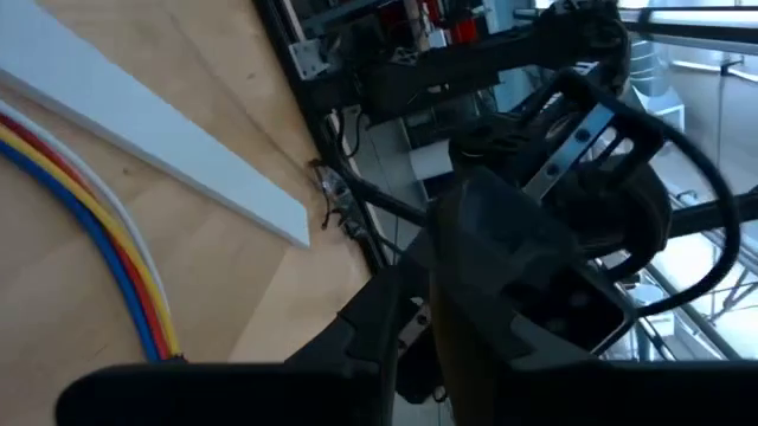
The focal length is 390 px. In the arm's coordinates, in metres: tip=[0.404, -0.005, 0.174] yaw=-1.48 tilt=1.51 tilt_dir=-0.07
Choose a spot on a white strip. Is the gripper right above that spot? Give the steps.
White strip: at (56, 69)
Spot straight below the gripper: left of the picture
Error right in the picture ≈ -0.096 m (measured in the arm's xy plane; from this camera angle, the point appears right of the landing spot)
Error up in the picture ≈ 0.125 m
Picture right, in the arm's axes = (cos(yaw), sin(yaw)) = (cos(-1.48), sin(-1.48)) = (0.091, -0.996)
Picture up, in the arm's axes = (-sin(yaw), cos(yaw)) = (0.996, 0.091)
Move = error right × picture right + error up × picture up = -0.096 × (0.091, -0.996) + 0.125 × (0.996, 0.091) = (0.116, 0.107) m
Target = tip + move = (0.404, -0.005) + (0.116, 0.107) = (0.520, 0.102) m
Distance to move = √(0.116² + 0.107²) = 0.158 m
Lined up (within 0.02 m)? 0.158 ≥ 0.02, so no
